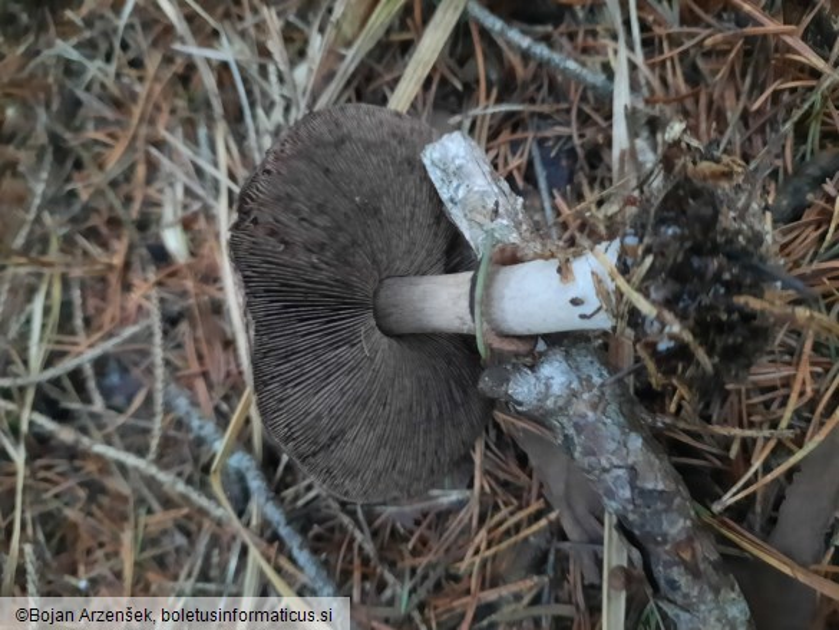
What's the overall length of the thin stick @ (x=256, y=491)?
5.8 cm.

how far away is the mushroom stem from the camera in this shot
21.7 cm.

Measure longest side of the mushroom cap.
8.0 cm.

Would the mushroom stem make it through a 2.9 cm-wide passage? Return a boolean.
True

